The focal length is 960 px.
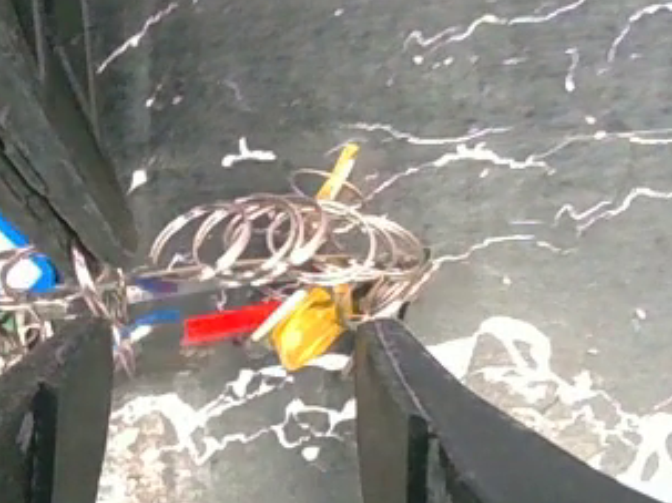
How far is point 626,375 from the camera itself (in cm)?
27.9

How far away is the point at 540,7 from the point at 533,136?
0.04 metres

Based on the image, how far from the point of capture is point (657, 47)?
296 millimetres

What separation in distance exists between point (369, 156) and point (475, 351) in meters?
0.07

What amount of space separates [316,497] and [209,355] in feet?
0.17

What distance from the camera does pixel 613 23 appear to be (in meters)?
0.30

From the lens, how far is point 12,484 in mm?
90

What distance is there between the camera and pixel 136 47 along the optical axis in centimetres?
30.3

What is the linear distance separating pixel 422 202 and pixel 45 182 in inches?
5.82

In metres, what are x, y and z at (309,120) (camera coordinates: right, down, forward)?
(-0.009, -0.040, 0.297)

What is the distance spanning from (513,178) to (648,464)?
0.09 m

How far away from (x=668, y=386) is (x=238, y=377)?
0.12 m

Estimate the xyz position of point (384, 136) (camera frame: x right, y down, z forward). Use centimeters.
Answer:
(1.4, -3.5, 29.5)

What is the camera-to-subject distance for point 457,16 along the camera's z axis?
0.30 meters

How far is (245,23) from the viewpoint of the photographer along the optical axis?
303 millimetres

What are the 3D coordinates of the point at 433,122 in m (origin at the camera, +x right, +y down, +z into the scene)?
(0.029, -0.039, 0.295)

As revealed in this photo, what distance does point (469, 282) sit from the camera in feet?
0.94

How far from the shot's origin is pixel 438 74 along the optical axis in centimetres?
29.8
